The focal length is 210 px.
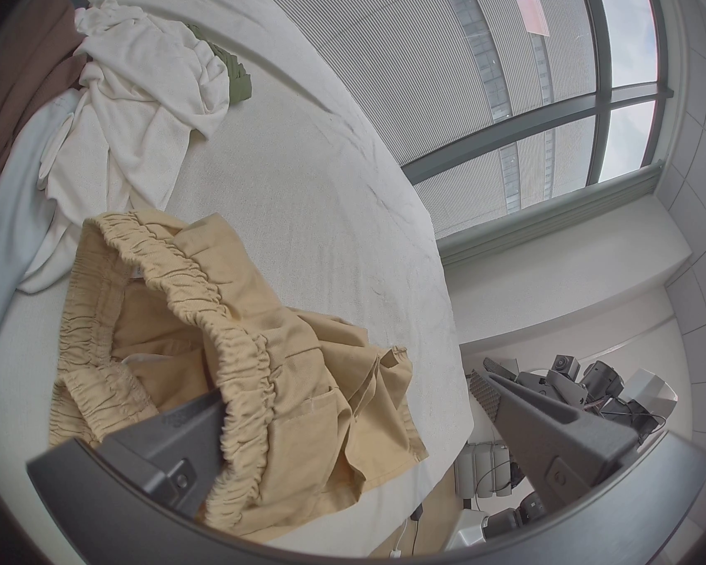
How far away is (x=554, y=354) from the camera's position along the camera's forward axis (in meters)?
1.59

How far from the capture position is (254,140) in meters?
0.24

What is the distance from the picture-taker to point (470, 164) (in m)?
1.19

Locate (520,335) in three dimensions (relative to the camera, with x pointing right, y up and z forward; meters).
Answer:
(1.559, -0.523, 1.650)

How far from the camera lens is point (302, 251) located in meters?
0.28

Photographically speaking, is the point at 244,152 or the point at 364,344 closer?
the point at 364,344

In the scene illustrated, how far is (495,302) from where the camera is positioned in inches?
66.01

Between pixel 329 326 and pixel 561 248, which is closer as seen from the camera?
pixel 329 326

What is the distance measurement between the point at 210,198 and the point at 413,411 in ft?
1.58

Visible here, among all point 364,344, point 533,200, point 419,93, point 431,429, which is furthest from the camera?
point 533,200

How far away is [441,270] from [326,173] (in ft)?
3.27

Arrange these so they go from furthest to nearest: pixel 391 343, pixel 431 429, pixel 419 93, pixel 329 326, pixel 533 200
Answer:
pixel 533 200
pixel 419 93
pixel 431 429
pixel 391 343
pixel 329 326

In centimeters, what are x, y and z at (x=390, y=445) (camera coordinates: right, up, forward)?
(5.7, -26.4, 29.5)

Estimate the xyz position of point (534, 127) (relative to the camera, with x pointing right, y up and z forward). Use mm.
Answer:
(1095, 932, 833)

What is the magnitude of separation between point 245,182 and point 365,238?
0.27 metres

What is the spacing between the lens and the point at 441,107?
0.96 metres

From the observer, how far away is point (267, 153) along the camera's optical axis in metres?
0.26

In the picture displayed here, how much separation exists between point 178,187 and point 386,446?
1.388 ft

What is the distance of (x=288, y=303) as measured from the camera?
0.24 meters

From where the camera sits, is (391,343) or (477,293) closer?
(391,343)

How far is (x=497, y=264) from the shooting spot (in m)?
1.74

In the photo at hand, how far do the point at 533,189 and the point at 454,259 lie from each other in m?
0.93

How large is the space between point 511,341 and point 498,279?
2.247 feet
